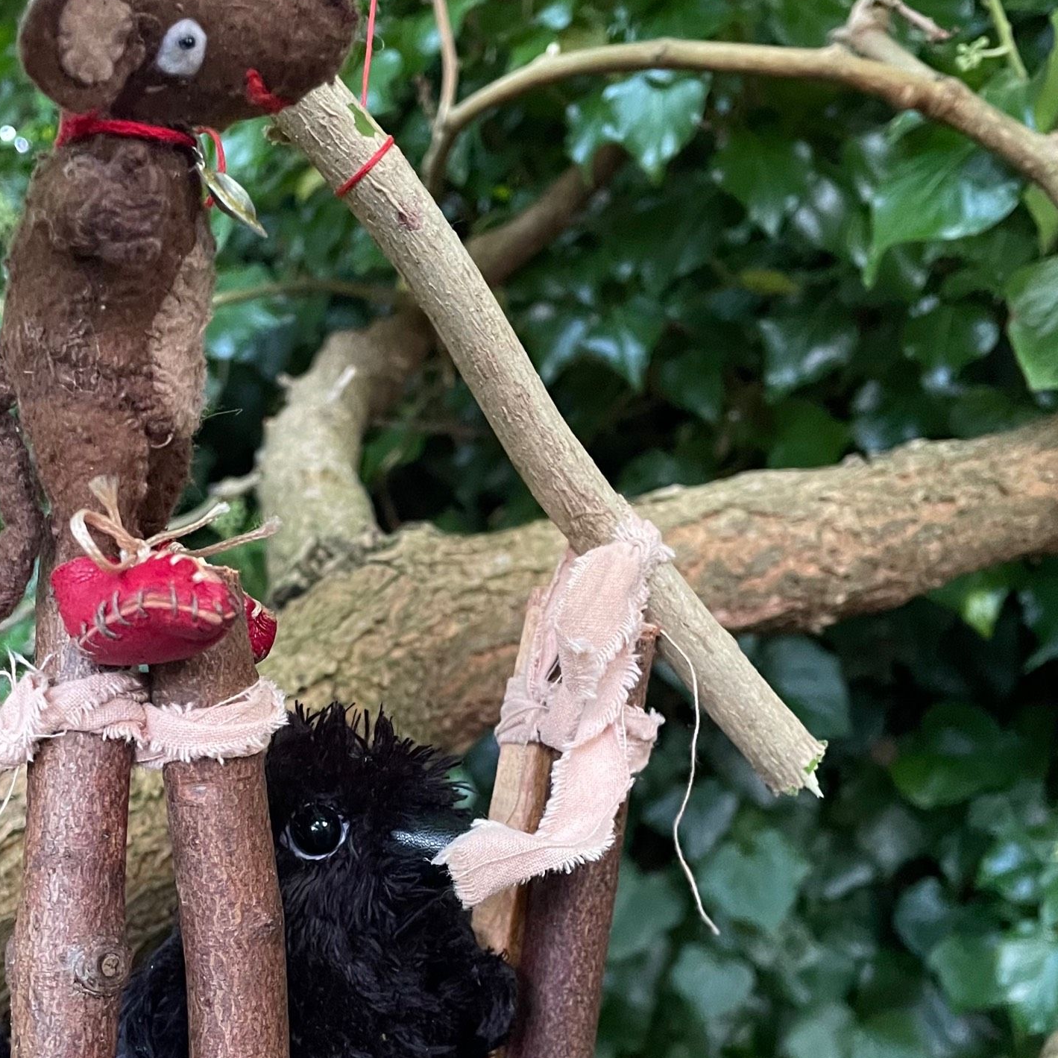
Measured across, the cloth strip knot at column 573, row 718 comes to 33 mm.
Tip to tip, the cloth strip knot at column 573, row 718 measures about 85 mm.
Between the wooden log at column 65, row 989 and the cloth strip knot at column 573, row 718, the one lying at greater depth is the cloth strip knot.
